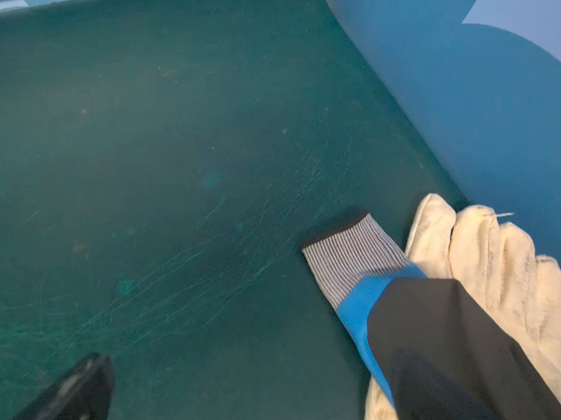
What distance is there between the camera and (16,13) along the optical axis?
1.136 feet

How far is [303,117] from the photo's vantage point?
1.149ft

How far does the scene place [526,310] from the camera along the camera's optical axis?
282mm

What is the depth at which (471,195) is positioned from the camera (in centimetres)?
33.0

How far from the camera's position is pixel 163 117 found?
31.6 centimetres

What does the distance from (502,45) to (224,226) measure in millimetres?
279

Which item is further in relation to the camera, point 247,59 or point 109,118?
point 247,59

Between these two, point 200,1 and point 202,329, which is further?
point 200,1

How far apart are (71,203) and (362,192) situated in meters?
0.288

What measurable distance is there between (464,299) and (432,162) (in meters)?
0.153

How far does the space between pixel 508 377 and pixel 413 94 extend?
0.869 ft

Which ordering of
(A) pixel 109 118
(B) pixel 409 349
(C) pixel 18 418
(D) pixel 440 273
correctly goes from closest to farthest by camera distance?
(C) pixel 18 418
(B) pixel 409 349
(D) pixel 440 273
(A) pixel 109 118

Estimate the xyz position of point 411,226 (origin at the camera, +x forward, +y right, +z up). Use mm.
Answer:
(314, 128, -15)

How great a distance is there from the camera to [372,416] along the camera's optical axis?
226 mm

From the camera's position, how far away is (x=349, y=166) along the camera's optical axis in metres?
0.331

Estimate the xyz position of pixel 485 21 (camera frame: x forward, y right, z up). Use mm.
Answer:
(277, 175, 153)

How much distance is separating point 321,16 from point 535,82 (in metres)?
0.283

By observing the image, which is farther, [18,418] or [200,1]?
[200,1]

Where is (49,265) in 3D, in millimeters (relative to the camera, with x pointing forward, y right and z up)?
(232, -199, -44)

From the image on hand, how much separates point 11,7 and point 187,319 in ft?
1.476

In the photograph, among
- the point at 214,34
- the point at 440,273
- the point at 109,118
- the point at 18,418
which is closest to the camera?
the point at 18,418

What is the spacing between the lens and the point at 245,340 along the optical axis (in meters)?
0.239

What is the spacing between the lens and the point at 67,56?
0.330 m
